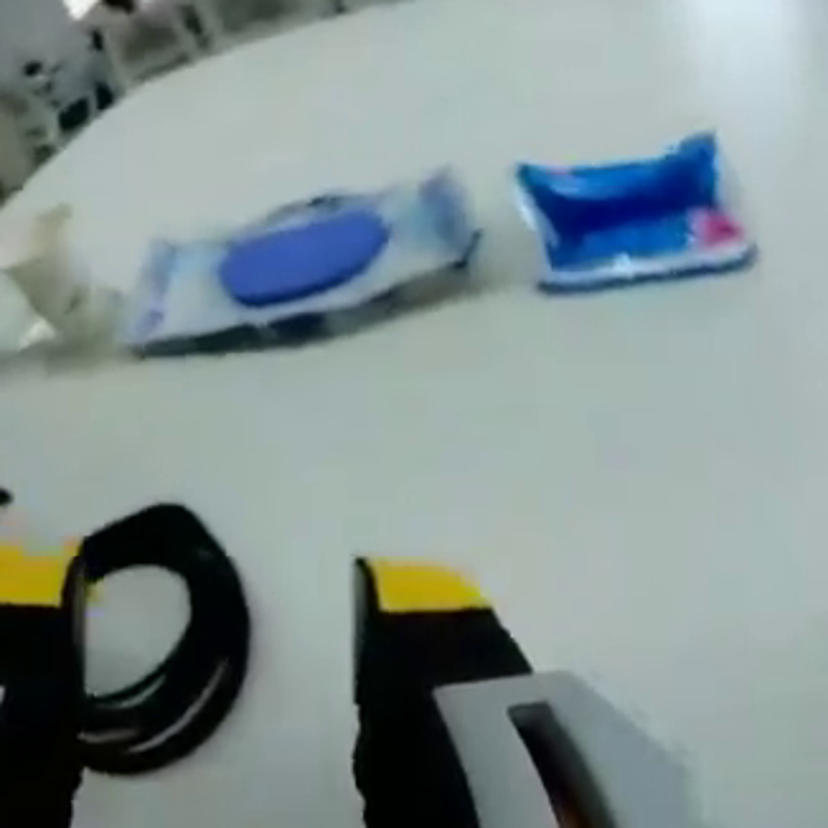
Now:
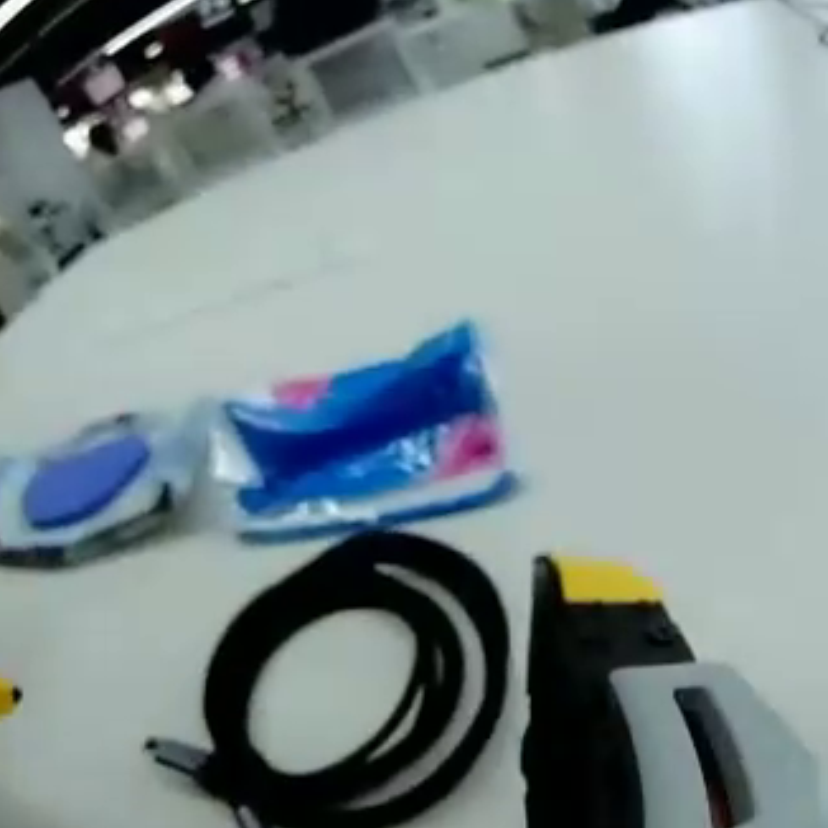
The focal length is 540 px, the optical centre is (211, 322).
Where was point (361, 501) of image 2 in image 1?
[650, 258]
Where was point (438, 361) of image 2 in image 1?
[693, 157]
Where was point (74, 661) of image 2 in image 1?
[404, 431]
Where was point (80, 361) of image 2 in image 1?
[200, 167]
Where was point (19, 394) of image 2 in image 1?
[122, 202]
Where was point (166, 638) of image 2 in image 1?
[516, 386]
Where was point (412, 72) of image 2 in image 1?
out of view
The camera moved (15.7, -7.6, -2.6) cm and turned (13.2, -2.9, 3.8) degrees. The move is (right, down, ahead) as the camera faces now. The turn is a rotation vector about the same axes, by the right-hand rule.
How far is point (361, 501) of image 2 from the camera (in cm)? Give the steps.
Same point in image 1: (650, 258)
Lens distortion: too large to triangulate
Estimated depth ≈ 21.3 cm
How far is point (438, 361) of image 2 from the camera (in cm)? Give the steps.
Same point in image 1: (693, 157)
Lens distortion: too large to triangulate
Estimated depth ≈ 21.1 cm
